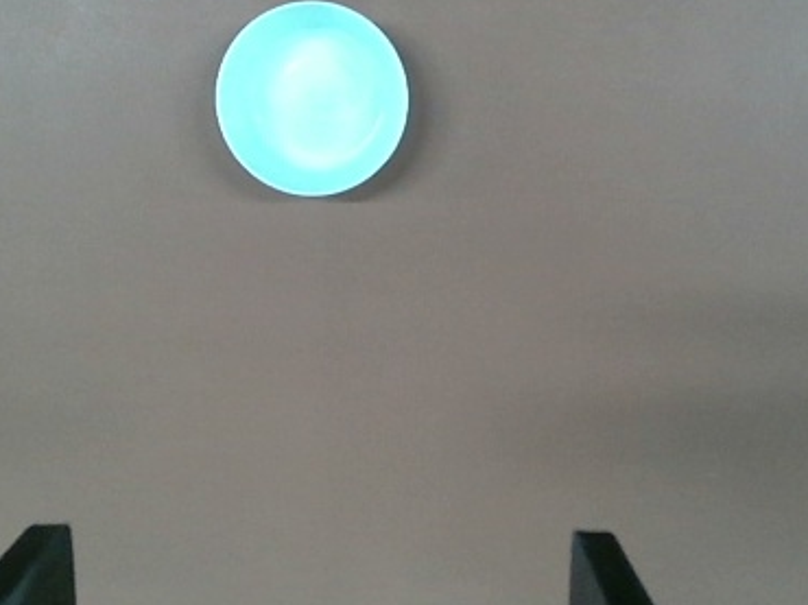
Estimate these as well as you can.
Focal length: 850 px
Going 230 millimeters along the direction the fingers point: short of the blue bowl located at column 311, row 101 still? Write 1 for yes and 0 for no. 1
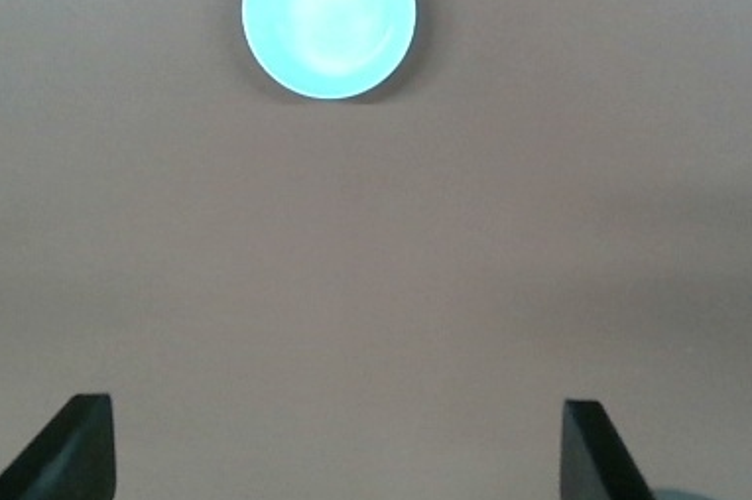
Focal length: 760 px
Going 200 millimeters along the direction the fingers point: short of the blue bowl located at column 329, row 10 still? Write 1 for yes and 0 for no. 1
